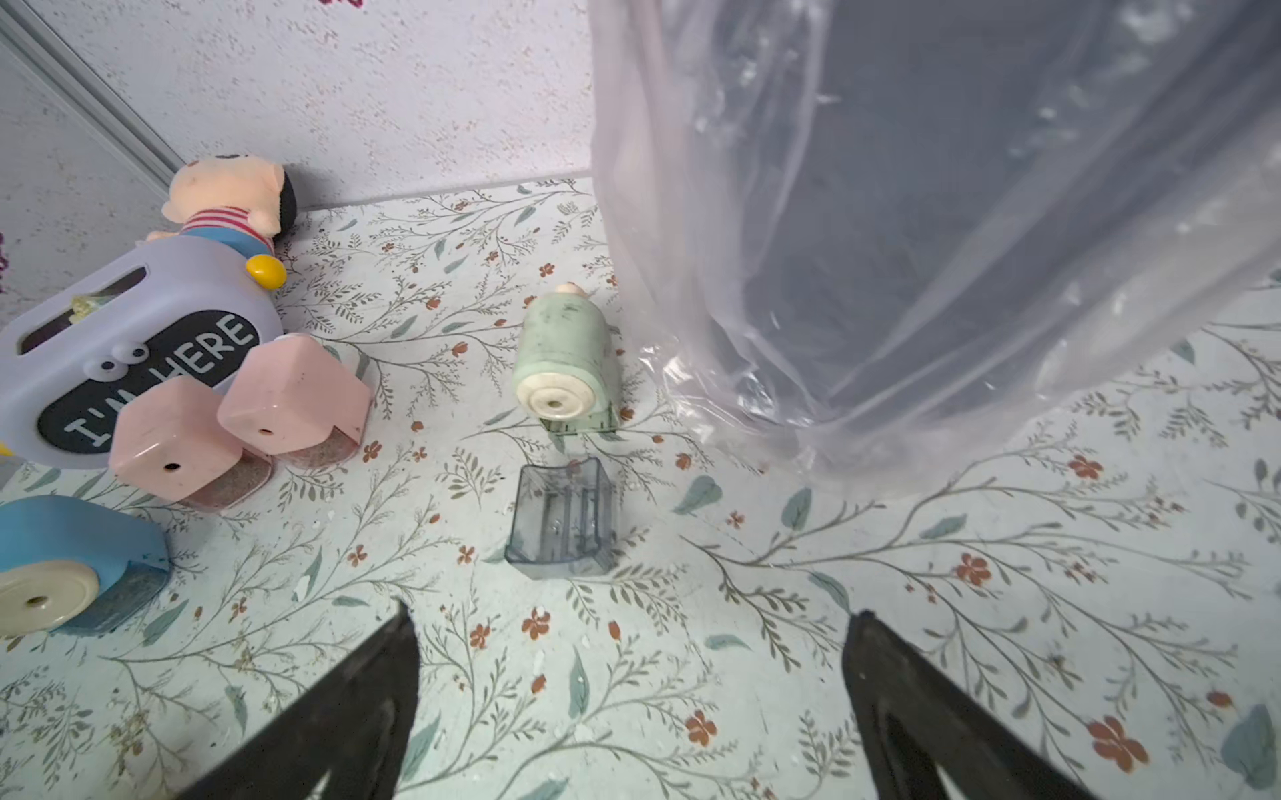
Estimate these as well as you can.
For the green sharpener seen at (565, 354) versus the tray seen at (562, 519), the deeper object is the tray.
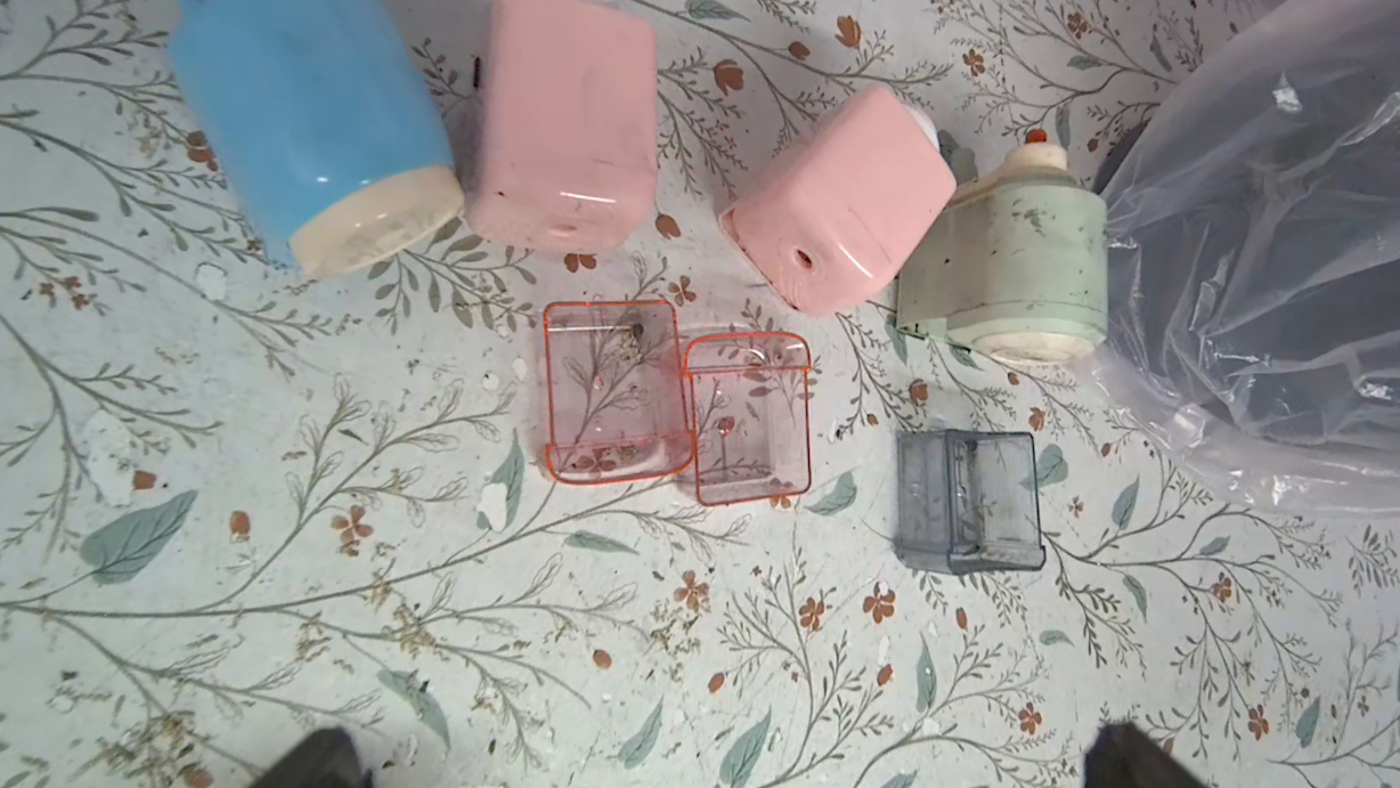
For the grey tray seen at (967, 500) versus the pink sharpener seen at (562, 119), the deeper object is the grey tray.
